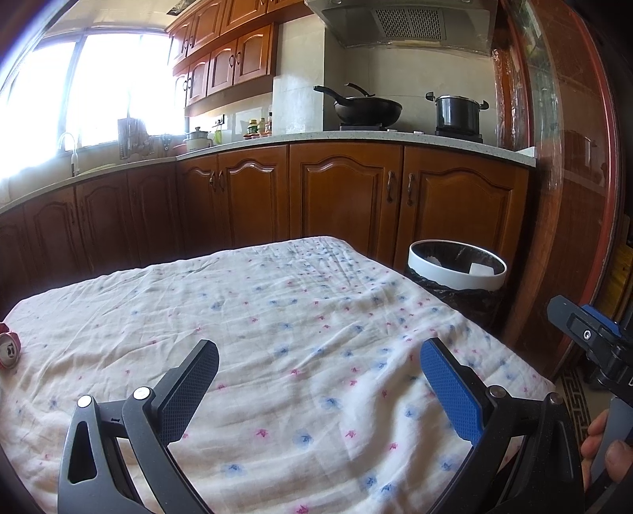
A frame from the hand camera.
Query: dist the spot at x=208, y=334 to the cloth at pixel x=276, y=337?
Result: 0.086m.
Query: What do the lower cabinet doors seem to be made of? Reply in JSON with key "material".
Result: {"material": "wood"}
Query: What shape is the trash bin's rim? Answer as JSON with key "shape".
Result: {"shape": "round"}
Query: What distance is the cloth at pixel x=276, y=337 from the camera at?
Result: 0.279m.
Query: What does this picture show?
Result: A kitchen with brown cabinets, a wok and a pot on the counter, and a surface covered with a patterned white cloth in front of gripper jaws.
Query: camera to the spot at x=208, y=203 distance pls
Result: 1.341m.
